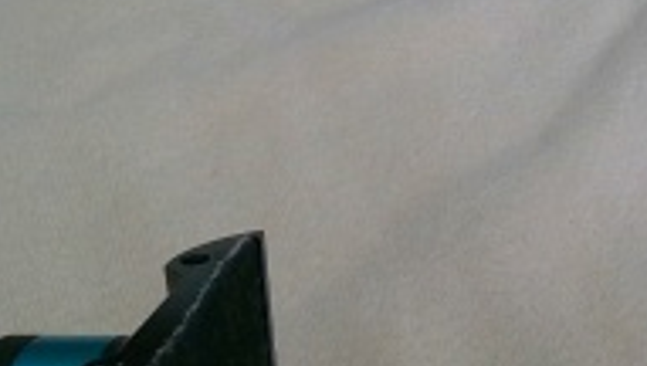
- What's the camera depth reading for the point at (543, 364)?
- 14.8 cm.
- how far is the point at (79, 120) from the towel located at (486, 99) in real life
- 11.3 cm.
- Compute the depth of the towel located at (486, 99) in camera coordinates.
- 20.3 cm.
